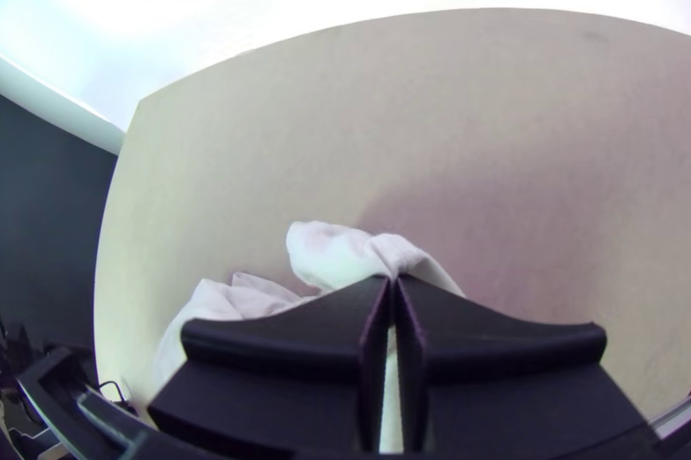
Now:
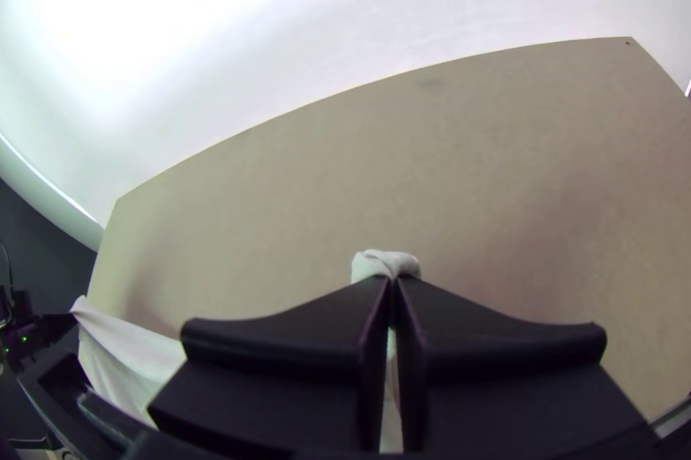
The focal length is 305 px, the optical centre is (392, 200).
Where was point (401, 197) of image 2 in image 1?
[580, 175]
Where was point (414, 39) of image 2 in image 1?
out of view
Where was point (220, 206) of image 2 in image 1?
[303, 126]
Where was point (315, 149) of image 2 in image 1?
[456, 75]
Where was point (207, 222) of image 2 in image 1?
[284, 145]
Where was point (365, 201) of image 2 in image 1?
[537, 167]
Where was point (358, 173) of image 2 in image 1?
[525, 126]
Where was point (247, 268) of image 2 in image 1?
[361, 224]
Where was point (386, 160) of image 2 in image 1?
[559, 120]
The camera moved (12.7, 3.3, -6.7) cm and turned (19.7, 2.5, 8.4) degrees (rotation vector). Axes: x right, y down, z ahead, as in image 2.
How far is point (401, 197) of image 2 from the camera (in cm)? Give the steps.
In image 1: (580, 175)
Lens distortion: too large to triangulate
Depth by eye ≈ 27.1 cm
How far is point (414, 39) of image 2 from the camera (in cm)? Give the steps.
In image 1: out of view, so can't triangulate
Depth by eye ≈ 35.8 cm
